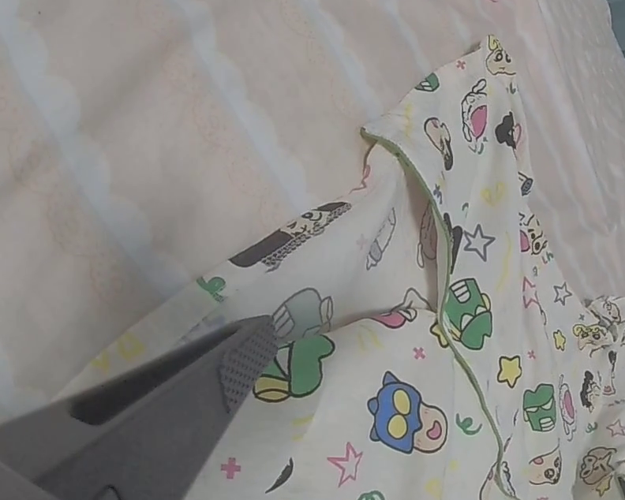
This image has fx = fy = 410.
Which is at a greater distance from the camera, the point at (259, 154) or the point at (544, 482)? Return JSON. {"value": "point at (544, 482)"}
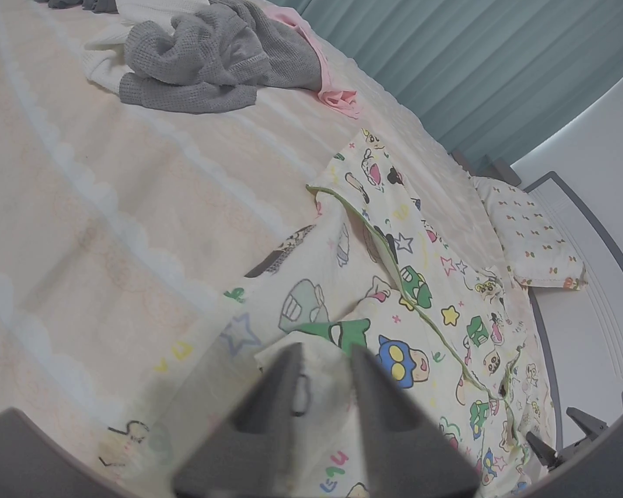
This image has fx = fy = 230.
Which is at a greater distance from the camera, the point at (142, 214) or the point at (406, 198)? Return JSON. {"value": "point at (406, 198)"}
